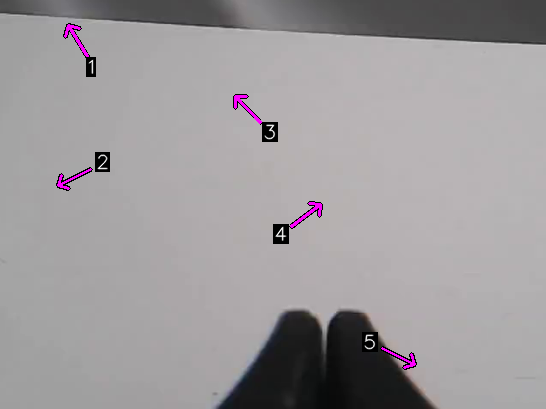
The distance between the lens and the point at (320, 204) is 46.1 cm.
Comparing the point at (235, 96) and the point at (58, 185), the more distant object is the point at (235, 96).
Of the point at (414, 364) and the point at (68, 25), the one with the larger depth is the point at (68, 25).
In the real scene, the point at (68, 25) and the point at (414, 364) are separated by 43.7 cm, point to point.
